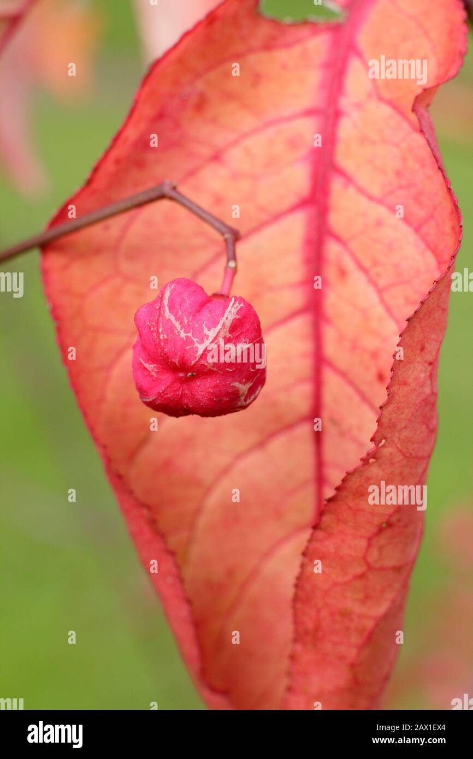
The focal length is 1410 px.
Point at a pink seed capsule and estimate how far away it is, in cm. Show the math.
Position in the image: (198, 351)
Opposite edges: (139, 309), (256, 397)
Apparent size = √((256 − 139)² + (397 − 309)²) = 146 px
Real size ≈ 1.4 cm
Depth = focal length × real size ÷ apparent size = 1410 × 1.4 ÷ 146 = 13.5 cm
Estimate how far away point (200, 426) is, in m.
0.147
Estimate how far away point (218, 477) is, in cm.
14.6
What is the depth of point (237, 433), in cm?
14.6
